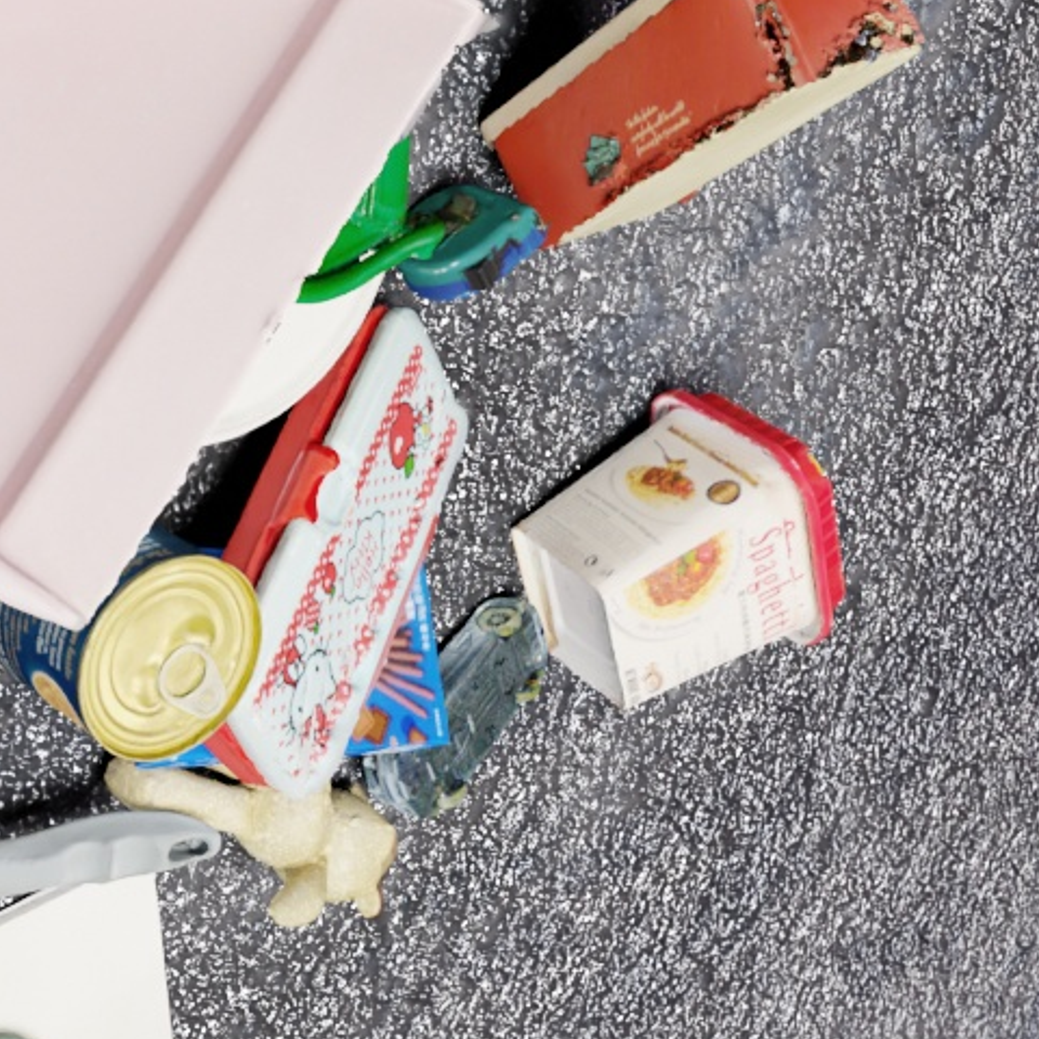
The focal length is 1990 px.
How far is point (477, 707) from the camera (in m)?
0.905
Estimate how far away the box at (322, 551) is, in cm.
78.6
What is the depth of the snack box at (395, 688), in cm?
81.9
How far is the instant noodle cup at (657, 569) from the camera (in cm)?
94.1
